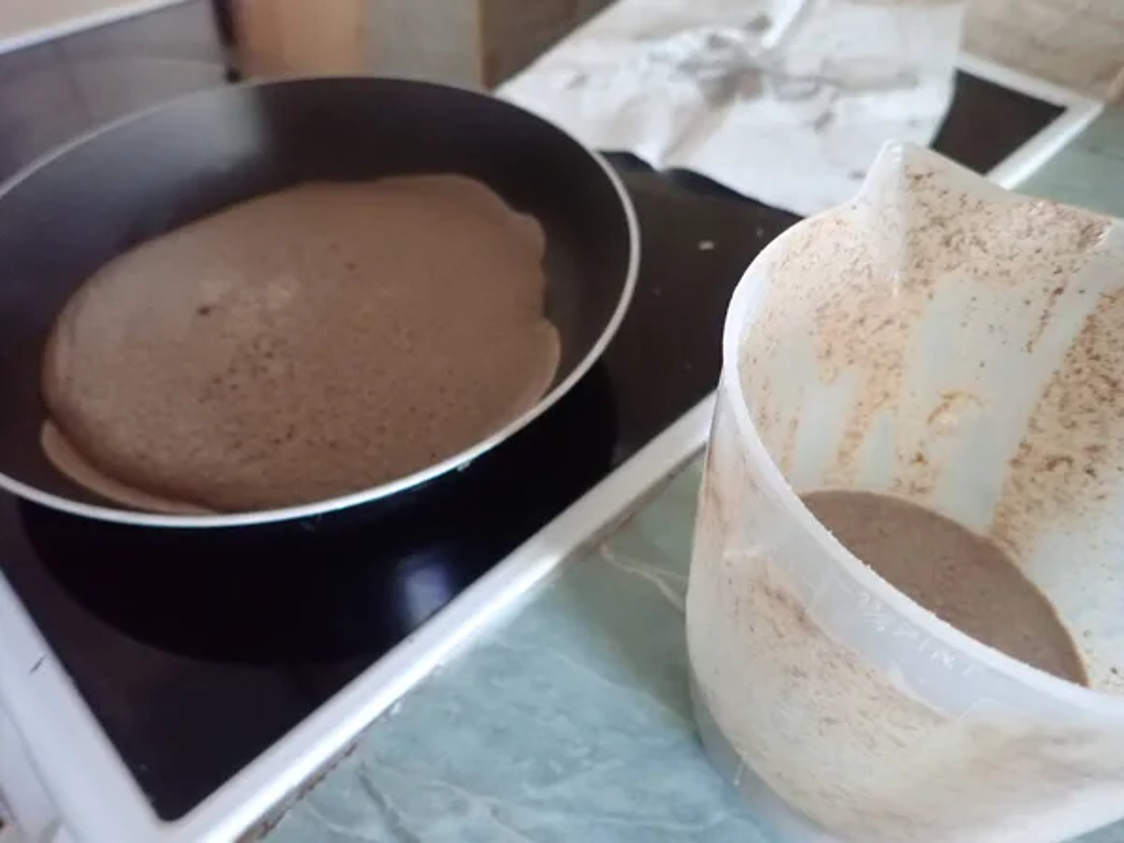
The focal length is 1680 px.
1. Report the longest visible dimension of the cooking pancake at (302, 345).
Approximately 20.0 centimetres.
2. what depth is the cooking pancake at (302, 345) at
Approximately 66.3 centimetres.
